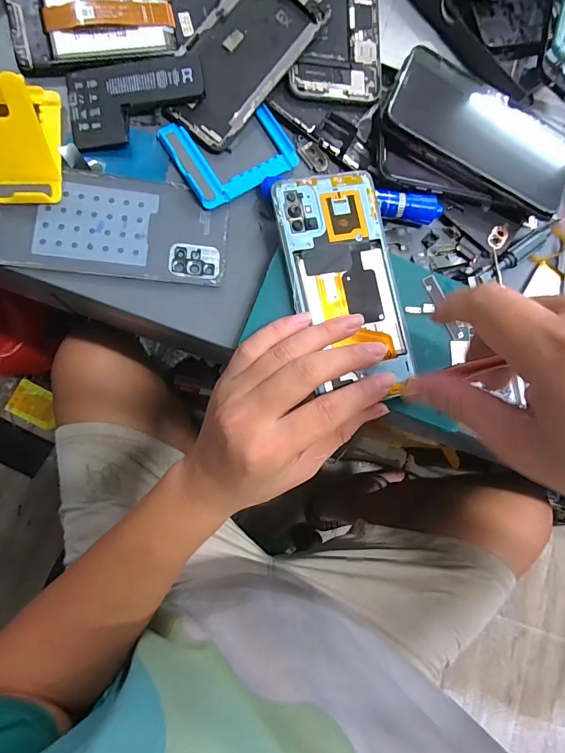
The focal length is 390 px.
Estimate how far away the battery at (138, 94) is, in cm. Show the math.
Edges: (69, 114), (204, 90)
True size across the line of sight ≈ 9.6 cm
Size in pixels = √((204 − 69)² + (114 − 90)²) = 137 px
Depth = focal length × true size / size in pixels = 390 × 9.6 / 137 = 27.3 cm
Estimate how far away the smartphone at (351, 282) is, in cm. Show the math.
Edges: (311, 176), (356, 381)
True size across the line of sight ≈ 14.4 cm
Size in pixels = √((356 − 311)² + (381 − 176)²) = 210 px
Depth = focal length × true size / size in pixels = 390 × 14.4 / 210 = 26.7 cm
